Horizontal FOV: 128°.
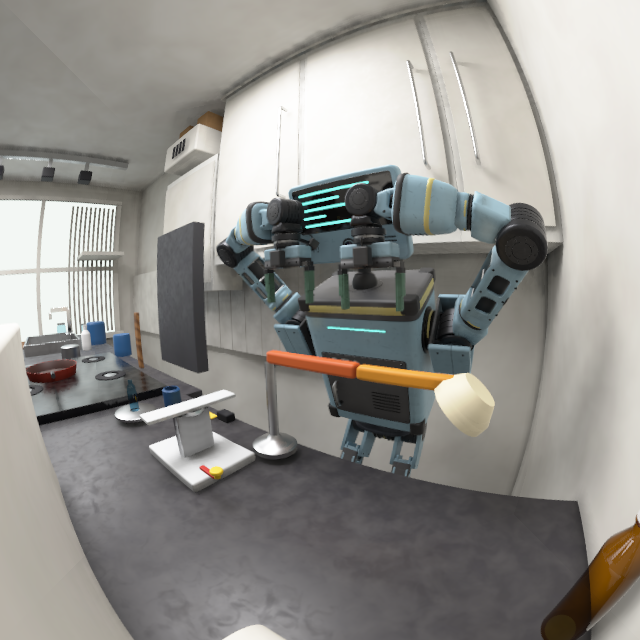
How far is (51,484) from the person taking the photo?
0.254m

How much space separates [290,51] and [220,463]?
1.942 meters

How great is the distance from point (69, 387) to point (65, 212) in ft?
9.038

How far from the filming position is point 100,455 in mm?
527

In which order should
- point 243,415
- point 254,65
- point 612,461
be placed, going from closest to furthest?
point 612,461
point 254,65
point 243,415

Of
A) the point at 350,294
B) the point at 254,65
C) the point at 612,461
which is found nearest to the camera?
the point at 612,461

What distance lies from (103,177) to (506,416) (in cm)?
412.7

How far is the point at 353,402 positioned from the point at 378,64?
1404mm

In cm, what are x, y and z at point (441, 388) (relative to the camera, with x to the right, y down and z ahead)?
(18.2, 10.3, 39.7)

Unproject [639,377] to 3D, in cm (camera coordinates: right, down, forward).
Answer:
(45.3, 8.2, 21.7)

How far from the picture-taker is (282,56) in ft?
3.833

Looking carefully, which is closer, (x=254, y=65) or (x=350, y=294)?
(x=350, y=294)

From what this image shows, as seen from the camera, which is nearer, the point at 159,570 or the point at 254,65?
the point at 159,570

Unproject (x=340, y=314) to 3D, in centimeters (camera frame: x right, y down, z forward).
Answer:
(5.4, -1.4, 75.1)

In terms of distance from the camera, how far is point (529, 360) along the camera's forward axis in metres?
1.001

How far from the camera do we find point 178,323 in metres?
1.430

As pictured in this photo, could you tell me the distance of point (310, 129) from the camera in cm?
113.3

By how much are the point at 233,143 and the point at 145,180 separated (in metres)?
2.127

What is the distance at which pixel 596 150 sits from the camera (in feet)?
0.959

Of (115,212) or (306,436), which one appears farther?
(115,212)

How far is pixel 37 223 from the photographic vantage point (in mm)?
1934

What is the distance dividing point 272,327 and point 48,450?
1355mm

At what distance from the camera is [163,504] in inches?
16.37
